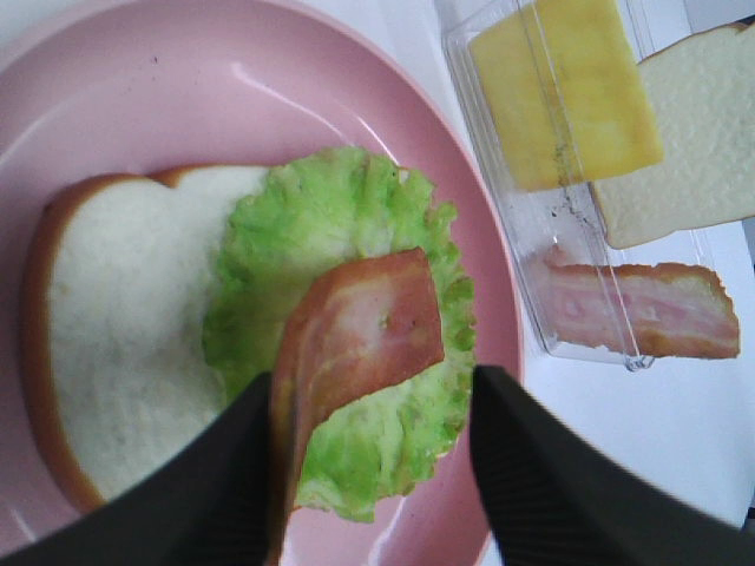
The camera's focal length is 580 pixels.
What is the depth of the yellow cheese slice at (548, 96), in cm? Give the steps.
Real size ≈ 6.9 cm
Endpoints: (492, 115), (636, 69)
Size in pixels = √((636 − 492)² + (115 − 69)²) = 151 px
Distance = focal length × real size / size in pixels = 580 × 6.9 / 151 = 26.5 cm
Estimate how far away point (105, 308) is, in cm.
13.9
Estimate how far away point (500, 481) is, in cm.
10.0
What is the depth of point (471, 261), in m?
0.24
